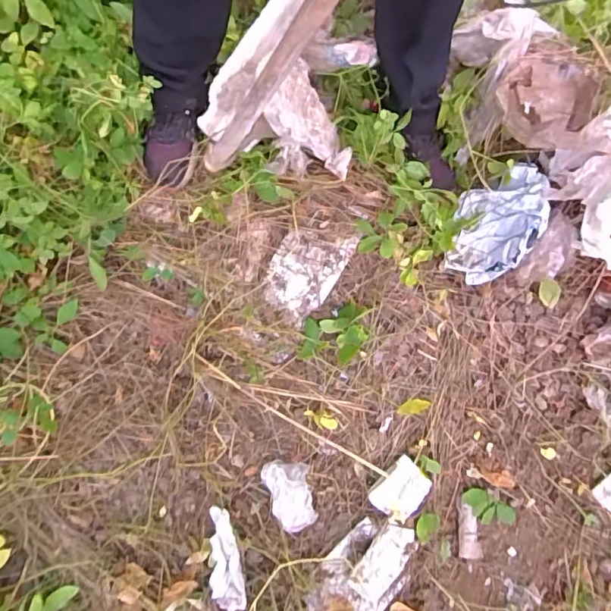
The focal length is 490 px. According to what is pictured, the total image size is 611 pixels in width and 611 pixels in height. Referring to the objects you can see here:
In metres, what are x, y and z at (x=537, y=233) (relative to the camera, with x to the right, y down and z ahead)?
(0.371, -0.116, 0.780)

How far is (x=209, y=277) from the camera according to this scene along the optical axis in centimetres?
90.0

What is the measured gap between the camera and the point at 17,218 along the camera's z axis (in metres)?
0.761

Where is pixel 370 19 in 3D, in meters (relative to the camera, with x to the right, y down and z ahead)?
(0.123, -0.543, 0.927)

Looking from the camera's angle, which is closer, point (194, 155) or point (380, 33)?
point (380, 33)

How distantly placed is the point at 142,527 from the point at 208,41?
83.8 centimetres

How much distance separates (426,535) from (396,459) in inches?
5.46

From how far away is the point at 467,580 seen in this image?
85.9cm

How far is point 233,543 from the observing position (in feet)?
2.679

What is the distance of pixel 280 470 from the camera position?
2.802 ft

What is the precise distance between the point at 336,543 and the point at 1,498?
584 mm

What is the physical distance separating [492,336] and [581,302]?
6.26 inches

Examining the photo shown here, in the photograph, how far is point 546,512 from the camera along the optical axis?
87.9 centimetres

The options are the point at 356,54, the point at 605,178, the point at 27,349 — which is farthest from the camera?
the point at 27,349

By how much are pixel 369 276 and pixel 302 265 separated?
0.413 feet

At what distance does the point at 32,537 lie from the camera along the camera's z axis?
833mm

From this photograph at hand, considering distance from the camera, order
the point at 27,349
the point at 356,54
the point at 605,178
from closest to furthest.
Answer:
the point at 605,178 → the point at 356,54 → the point at 27,349

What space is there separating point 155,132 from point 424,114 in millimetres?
478

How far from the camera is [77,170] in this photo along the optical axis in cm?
78.7

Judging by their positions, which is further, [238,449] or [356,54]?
[238,449]

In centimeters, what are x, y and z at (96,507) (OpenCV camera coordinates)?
(-37.3, 36.1, 87.4)

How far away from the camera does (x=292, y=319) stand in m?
0.900
